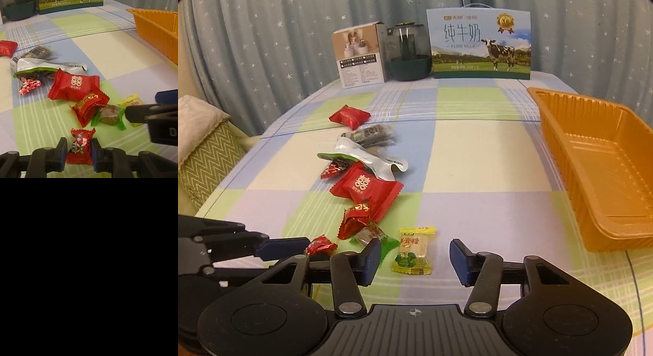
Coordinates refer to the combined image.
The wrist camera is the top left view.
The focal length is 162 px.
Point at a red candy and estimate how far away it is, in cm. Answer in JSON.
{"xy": [79, 147], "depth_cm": 14.9}
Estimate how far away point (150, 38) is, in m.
0.329
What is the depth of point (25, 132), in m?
0.187
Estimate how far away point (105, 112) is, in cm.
18.8
